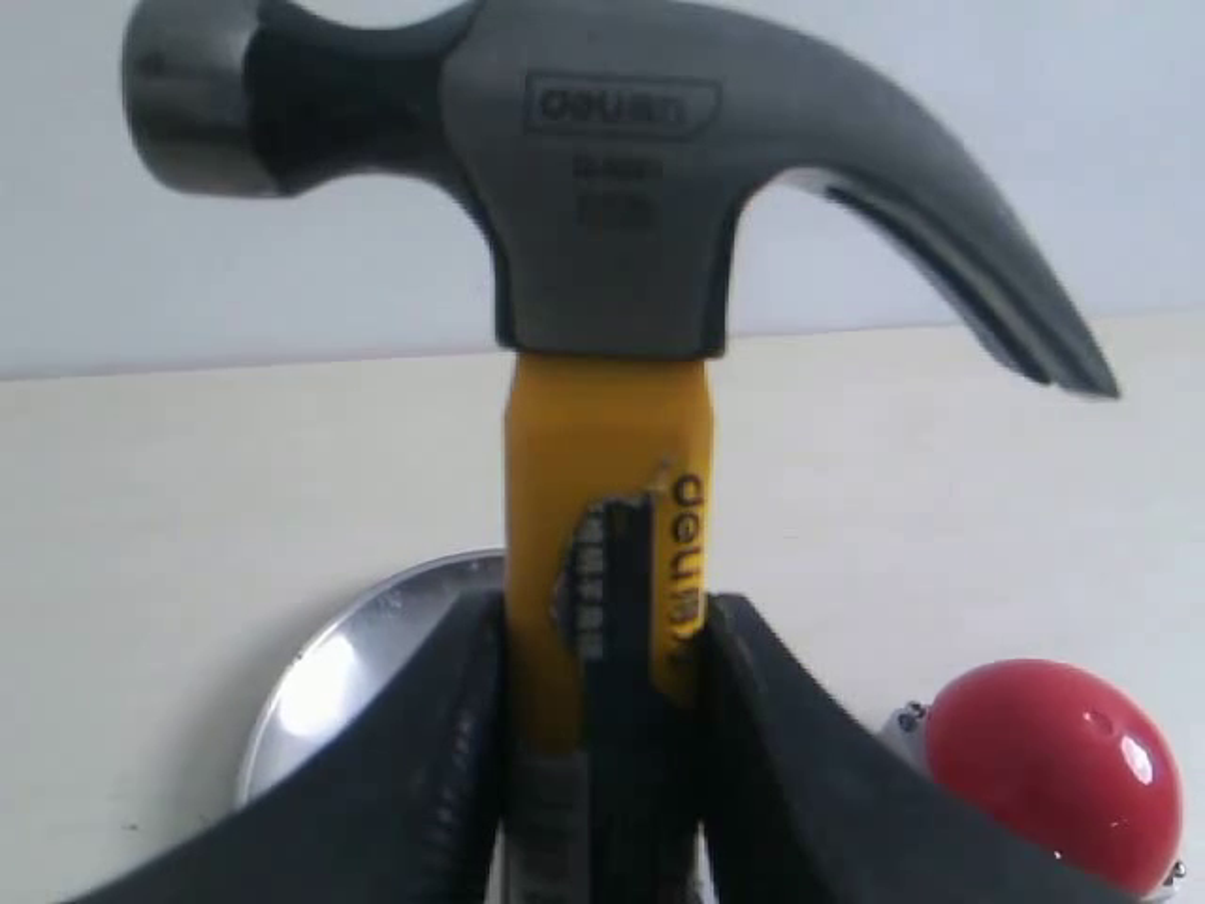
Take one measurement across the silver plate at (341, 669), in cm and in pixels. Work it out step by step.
Actual span ~ 12.0 cm
Edge pixels: (243, 759), (474, 552)
Span in pixels = sqrt((474 - 243)**2 + (759 - 552)**2) = 310 px
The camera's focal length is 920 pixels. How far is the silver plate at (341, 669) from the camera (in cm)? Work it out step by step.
Distance = focal length * actual span / span in pixels = 920 * 12.0 / 310 = 35.6 cm
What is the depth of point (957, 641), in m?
0.44
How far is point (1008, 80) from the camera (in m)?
0.50
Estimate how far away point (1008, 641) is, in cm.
44.6
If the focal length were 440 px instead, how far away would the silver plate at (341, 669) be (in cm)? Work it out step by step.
Distance = focal length * actual span / span in pixels = 440 * 12.0 / 310 = 17.0 cm
